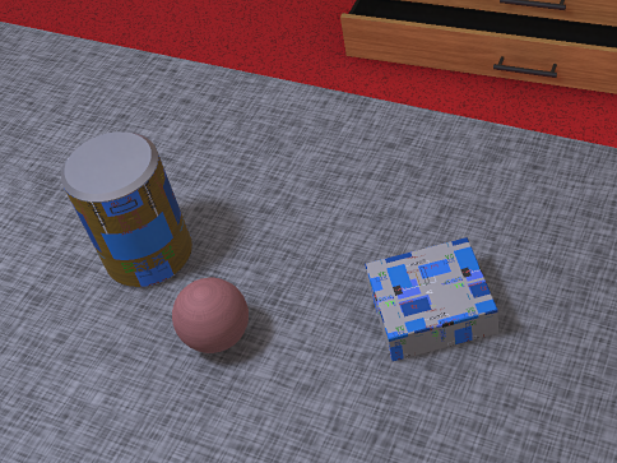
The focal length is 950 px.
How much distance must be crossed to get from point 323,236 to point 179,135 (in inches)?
7.79

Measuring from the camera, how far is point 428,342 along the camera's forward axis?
688mm

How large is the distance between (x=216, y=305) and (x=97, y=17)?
177.1 cm

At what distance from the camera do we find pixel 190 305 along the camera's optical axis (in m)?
0.694

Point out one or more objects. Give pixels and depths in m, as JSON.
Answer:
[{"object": "box", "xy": [431, 299], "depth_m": 0.692}, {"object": "ball", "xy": [210, 315], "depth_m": 0.690}, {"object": "can", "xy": [128, 208], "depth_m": 0.714}]

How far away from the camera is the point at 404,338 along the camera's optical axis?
67.8 centimetres

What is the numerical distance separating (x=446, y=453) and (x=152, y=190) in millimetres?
291

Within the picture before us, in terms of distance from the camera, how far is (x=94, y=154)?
0.734 metres

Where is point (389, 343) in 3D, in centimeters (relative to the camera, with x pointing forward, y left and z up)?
(67.9, -5.8, -8.1)

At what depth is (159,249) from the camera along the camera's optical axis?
2.481 feet

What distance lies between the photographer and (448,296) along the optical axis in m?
0.691

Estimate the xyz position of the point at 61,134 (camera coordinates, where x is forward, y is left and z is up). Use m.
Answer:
(0.930, 0.235, 0.092)

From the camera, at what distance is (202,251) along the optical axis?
801mm

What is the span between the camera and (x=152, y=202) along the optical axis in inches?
28.57
